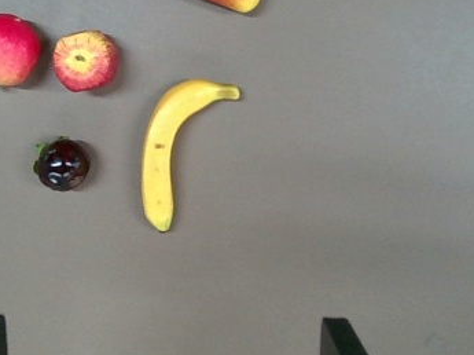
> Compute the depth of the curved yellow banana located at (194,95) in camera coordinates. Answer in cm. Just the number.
60.1
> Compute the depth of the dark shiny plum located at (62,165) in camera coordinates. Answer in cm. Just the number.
59.9
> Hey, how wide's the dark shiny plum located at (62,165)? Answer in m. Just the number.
0.059
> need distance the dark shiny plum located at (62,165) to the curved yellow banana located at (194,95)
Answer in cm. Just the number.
16.8
